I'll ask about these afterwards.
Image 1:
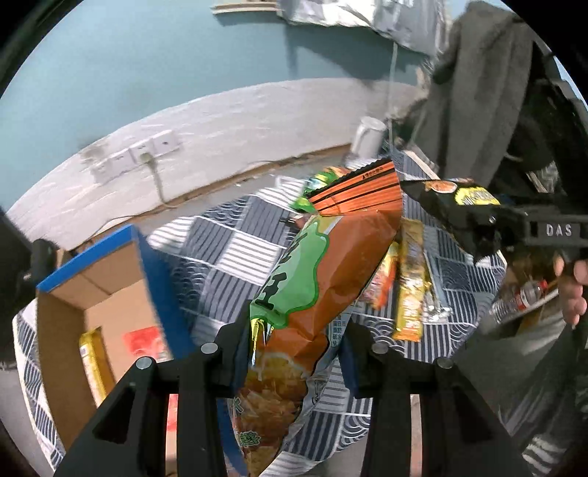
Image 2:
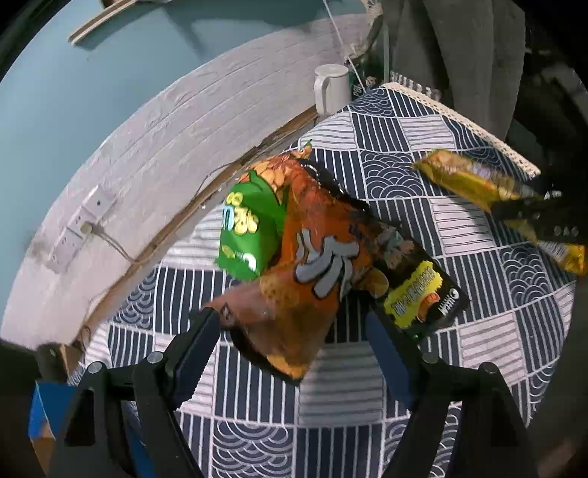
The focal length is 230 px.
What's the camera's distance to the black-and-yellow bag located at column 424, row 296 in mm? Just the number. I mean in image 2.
161

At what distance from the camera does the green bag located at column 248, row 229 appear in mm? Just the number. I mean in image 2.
172

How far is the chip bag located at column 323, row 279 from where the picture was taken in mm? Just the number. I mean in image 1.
83

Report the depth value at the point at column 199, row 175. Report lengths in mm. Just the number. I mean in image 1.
815

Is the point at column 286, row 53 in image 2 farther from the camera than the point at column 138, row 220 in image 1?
No

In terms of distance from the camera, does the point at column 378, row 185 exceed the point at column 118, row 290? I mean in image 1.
No

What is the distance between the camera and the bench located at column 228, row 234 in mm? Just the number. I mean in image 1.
343

